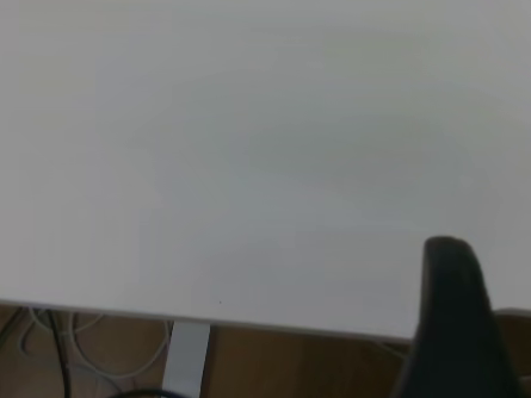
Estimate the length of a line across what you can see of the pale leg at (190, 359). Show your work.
Physical size ~ 7.4 cm
Edge pixels: (168, 356), (203, 361)
Size in the image = sqrt((203 - 168)**2 + (361 - 356)**2) = 35 px
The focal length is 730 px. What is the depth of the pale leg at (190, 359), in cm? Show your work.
Distance = focal length * physical size / size in the image = 730 * 7.4 / 35 = 154.3 cm
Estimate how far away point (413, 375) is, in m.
0.087
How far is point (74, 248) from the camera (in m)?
0.471
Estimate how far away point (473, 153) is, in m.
0.502
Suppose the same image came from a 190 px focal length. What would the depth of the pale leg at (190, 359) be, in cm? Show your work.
Distance = focal length * physical size / size in the image = 190 * 7.4 / 35 = 40.2 cm
